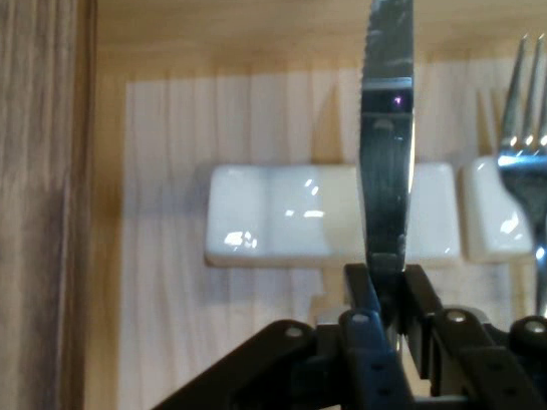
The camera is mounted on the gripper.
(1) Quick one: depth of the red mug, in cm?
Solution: There isn't a red mug in this view.
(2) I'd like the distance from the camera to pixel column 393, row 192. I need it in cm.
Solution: Roughly 16.3 cm.
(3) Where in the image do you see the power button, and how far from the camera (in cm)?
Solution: I don't see a power button.
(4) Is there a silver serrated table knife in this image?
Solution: Yes
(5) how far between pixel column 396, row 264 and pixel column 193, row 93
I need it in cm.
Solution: Looks like 17.7 cm.
